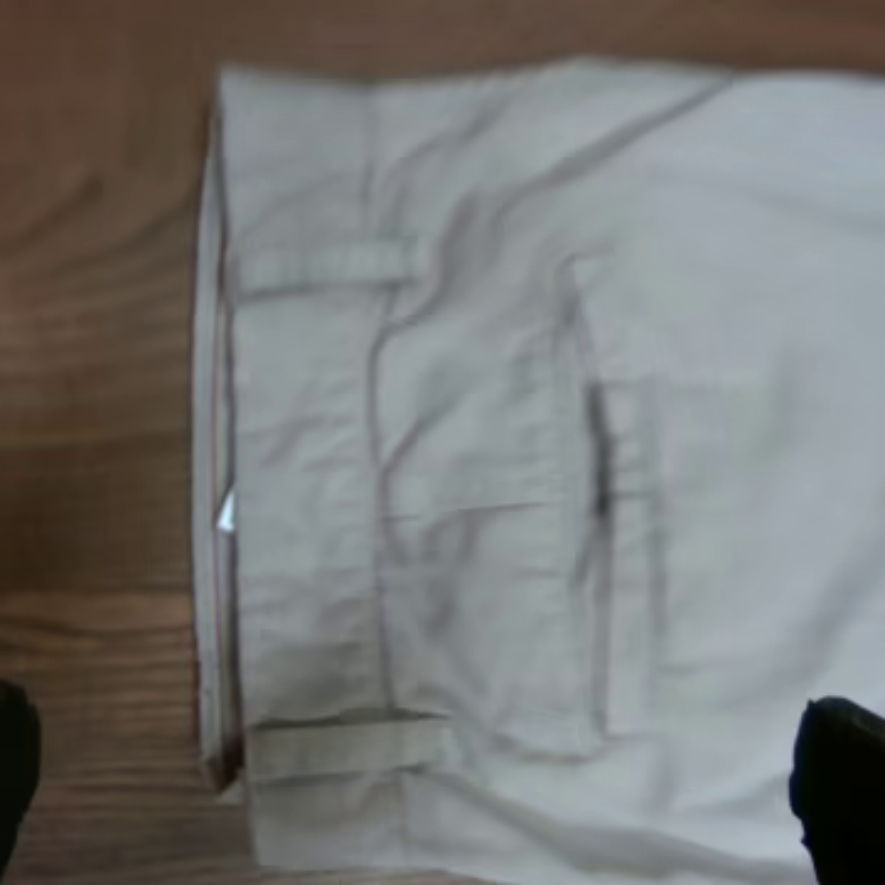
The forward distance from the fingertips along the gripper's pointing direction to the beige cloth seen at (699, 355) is 156 mm.
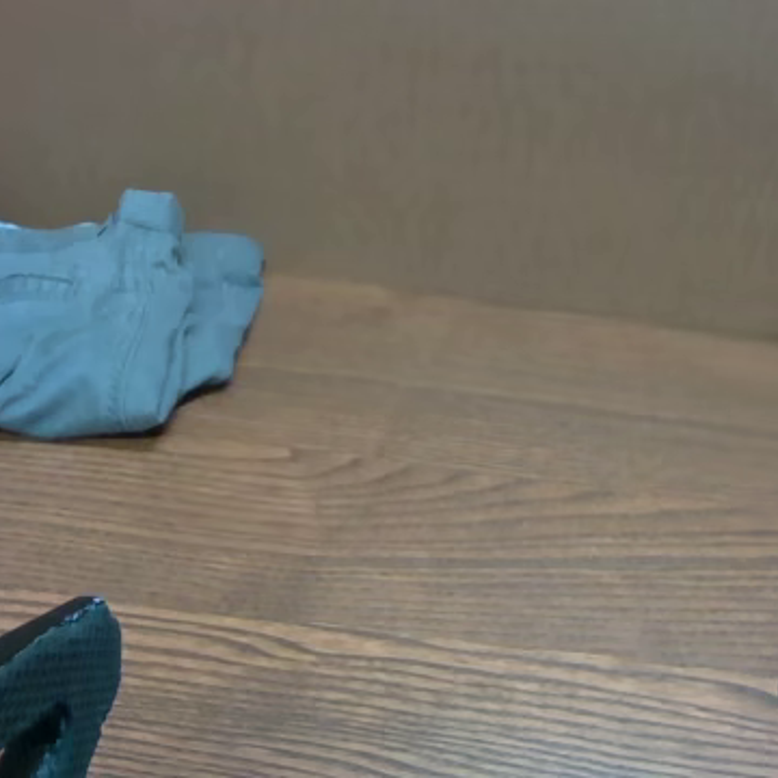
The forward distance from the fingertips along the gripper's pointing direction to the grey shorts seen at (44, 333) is 311 mm.
